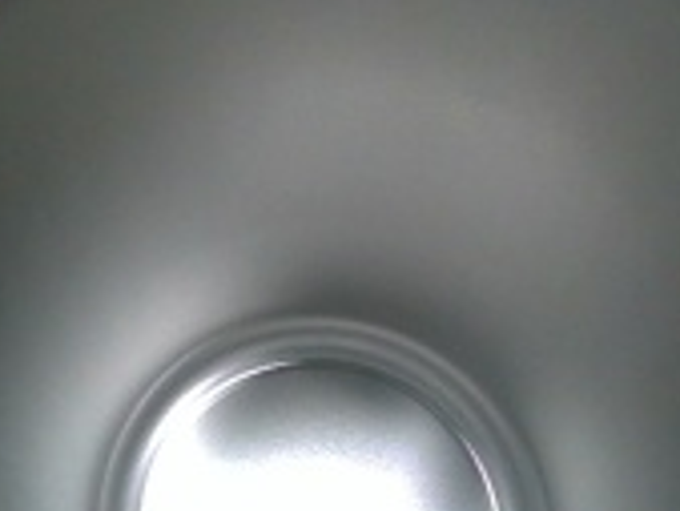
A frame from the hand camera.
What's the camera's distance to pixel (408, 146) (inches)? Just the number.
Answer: 4.1
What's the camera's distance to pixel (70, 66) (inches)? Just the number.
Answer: 3.3
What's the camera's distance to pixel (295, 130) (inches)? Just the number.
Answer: 4.0
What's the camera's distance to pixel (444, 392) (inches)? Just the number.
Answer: 4.7
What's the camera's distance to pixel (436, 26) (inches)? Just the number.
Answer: 3.7
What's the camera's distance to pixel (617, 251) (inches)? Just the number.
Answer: 3.8
